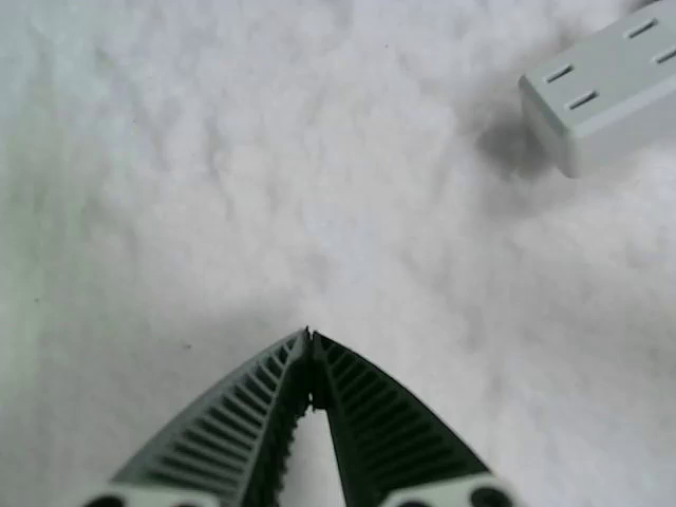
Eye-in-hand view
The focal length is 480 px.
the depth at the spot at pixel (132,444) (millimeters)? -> 127 mm
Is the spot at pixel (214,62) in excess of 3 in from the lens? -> Yes
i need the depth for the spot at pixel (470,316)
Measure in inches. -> 4.9 in
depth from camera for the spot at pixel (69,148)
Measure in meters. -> 0.136 m
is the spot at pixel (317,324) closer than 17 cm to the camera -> Yes
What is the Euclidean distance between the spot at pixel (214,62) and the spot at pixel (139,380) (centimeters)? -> 8.9 cm
